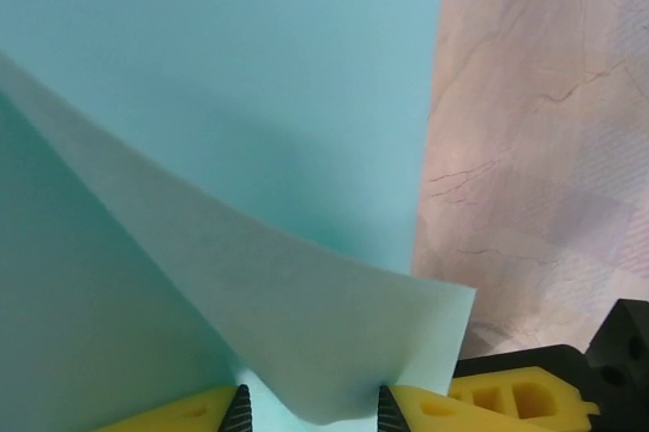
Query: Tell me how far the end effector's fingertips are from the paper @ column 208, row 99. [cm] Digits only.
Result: 6.2
